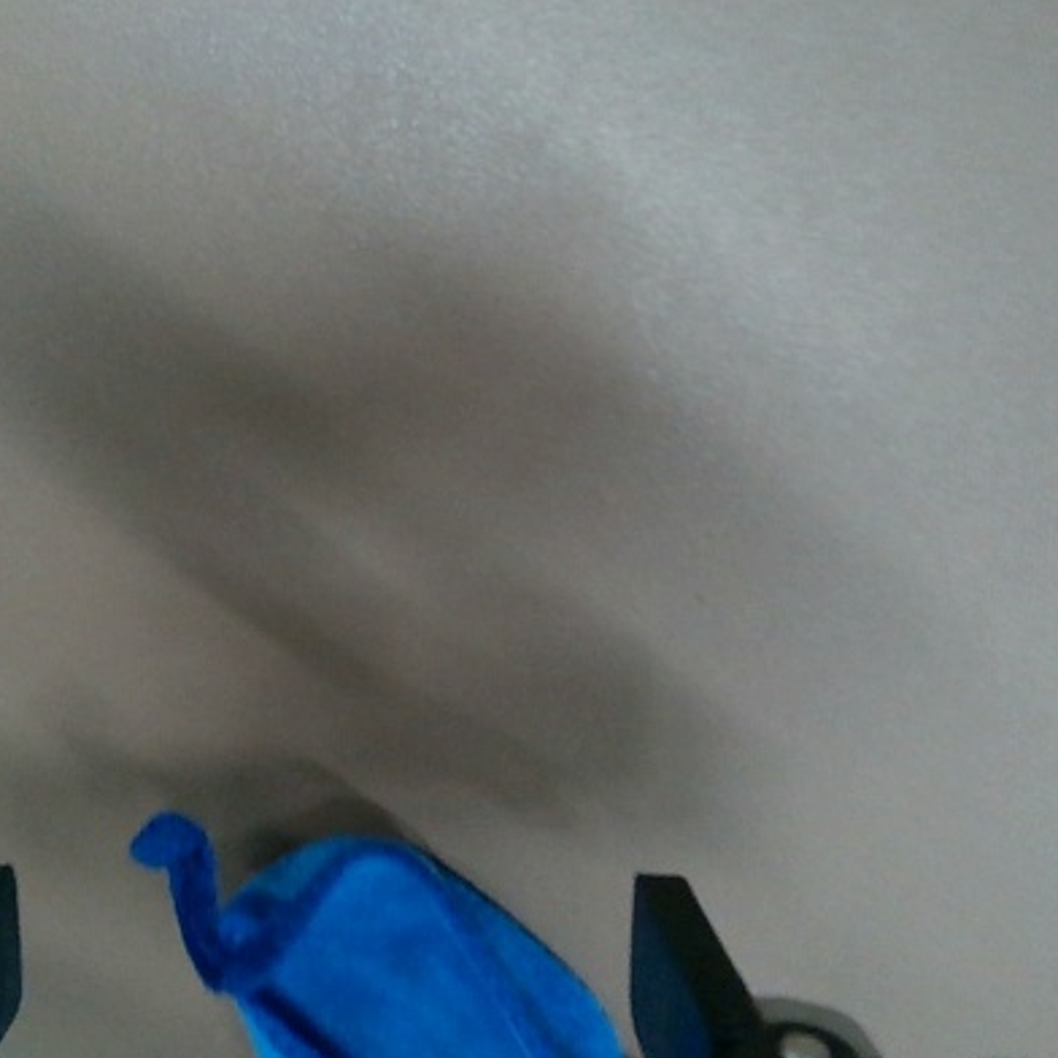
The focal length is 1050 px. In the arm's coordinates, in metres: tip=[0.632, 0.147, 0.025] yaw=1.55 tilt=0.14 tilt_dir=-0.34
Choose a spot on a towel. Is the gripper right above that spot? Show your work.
Towel: pixel (414, 997)
Where the gripper would land: (350, 799)
Error right in the picture ≈ 0.012 m
Error up in the picture ≈ -0.037 m
Picture right, in the arm's axes = (cos(yaw), sin(yaw)) = (cos(1.55), sin(1.55)) = (0.021, 1.000)
Picture up, in the arm's axes = (-sin(yaw), cos(yaw)) = (-1.000, 0.021)
Move = error right · picture right + error up · picture up = 0.012 · (0.021, 1.000) + (-0.037) · (-1.000, 0.021) = (0.037, 0.011) m
Goal = tip + move = (0.632, 0.147) + (0.037, 0.011) = (0.669, 0.158) m
Length of the move = √(0.037² + 0.011²) = 0.039 m
Lined up (within 0.02 m)? 0.039 ≥ 0.02, so no
